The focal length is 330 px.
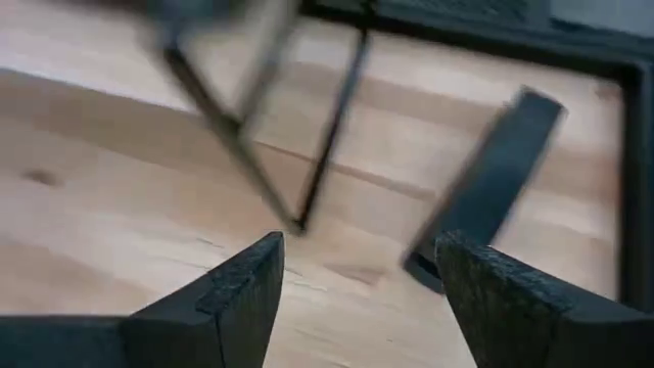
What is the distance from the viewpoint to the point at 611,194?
0.236 metres

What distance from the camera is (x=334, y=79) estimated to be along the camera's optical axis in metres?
0.289

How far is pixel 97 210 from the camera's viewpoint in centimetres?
25.6

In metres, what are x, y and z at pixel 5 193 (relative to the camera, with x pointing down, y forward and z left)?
(0.007, 0.265, 0.262)

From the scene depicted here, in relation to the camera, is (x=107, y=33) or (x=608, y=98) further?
(x=107, y=33)

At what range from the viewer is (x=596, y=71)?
10.68 inches

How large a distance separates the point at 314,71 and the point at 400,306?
20.5 cm

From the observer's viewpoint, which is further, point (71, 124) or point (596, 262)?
point (71, 124)

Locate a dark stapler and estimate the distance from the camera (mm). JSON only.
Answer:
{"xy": [489, 184], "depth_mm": 193}

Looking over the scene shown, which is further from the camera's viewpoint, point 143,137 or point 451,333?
point 143,137

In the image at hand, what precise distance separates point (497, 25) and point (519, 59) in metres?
0.036

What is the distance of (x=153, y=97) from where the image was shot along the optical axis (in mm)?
293

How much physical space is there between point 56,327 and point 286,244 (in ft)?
0.671

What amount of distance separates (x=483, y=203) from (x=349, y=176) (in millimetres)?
99

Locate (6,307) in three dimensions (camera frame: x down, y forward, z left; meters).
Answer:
(0.086, 0.232, 0.227)

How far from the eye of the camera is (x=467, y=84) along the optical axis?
0.279m

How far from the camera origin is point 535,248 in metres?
0.225

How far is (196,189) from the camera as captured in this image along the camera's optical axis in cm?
25.7
